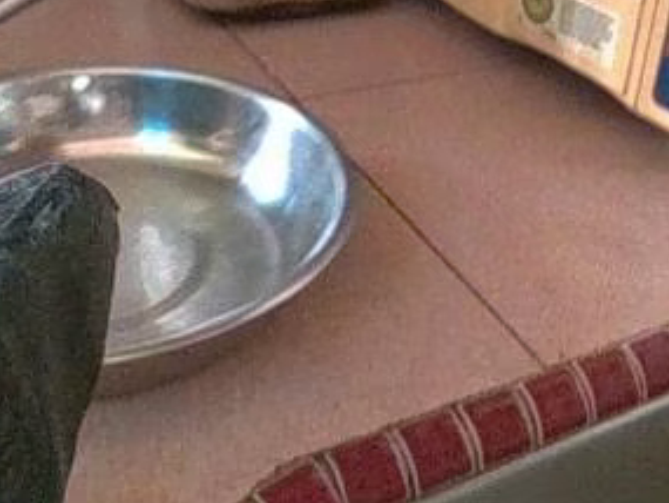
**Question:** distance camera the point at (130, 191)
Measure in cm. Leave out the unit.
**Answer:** 32.9

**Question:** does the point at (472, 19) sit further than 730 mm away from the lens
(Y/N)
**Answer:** N

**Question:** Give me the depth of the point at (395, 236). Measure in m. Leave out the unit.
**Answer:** 0.319

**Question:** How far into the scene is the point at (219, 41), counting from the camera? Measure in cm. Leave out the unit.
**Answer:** 44.1

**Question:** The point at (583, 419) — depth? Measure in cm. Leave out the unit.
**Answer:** 26.3

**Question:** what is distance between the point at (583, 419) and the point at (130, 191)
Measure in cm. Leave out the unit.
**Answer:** 17.0

